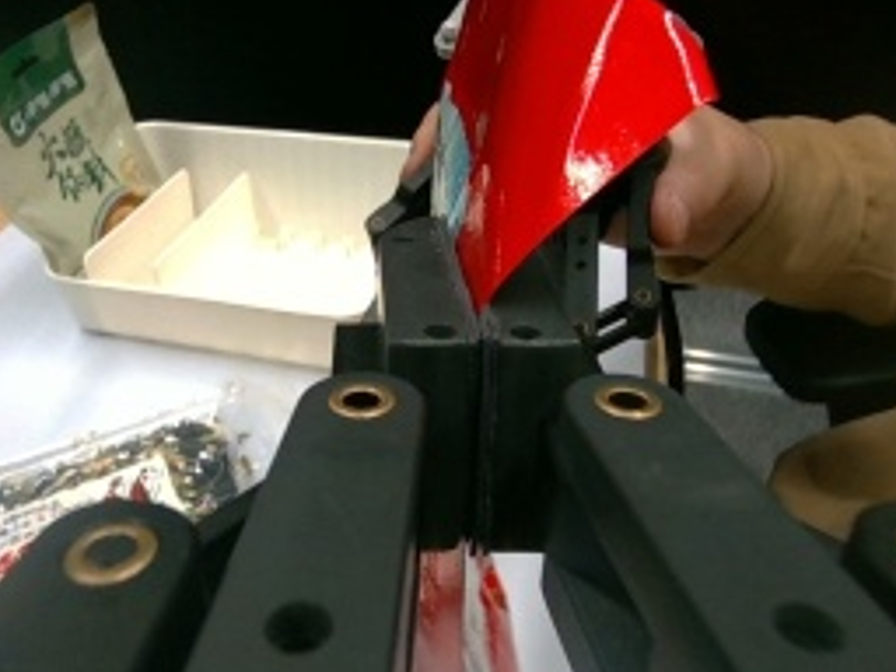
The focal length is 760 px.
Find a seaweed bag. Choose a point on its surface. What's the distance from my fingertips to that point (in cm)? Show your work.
Where the fingertips would meet: pixel (432, 286), depth: about 10.8 cm
Seaweed bag: pixel (36, 120), depth: about 45.5 cm
Forward = object depth - fingertip depth = 45.5 - 10.8 = 34.7 cm
Right of the fingertips: about -22.3 cm
Down from the fingertips: about -11.5 cm
Distance = sqrt(forward^2 + right^2 + down^2) = sqrt(34.7^2 + (-22.3)^2 + (-11.5)^2) = 42.8 cm
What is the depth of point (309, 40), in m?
1.07
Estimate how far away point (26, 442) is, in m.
0.43
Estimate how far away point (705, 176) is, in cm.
29.4
